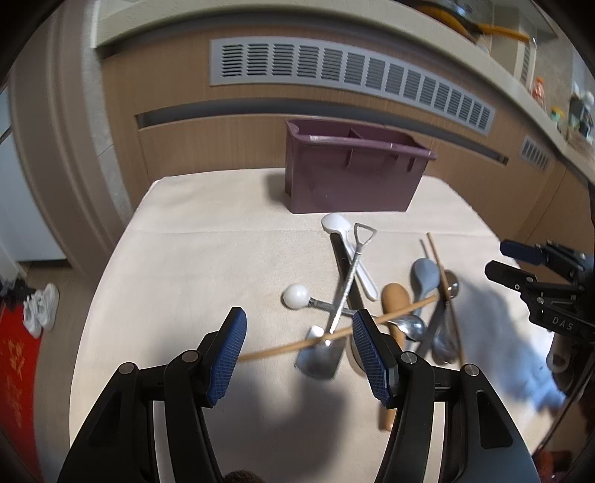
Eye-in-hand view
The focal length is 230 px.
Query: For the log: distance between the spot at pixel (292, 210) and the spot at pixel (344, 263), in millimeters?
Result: 97mm
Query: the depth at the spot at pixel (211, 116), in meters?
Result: 0.306m
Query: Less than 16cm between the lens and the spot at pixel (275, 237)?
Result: nope
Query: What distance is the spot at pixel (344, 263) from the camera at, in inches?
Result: 9.1in
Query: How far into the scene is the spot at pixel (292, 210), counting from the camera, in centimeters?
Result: 28.2cm
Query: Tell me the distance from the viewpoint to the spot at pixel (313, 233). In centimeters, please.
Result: 26.1cm
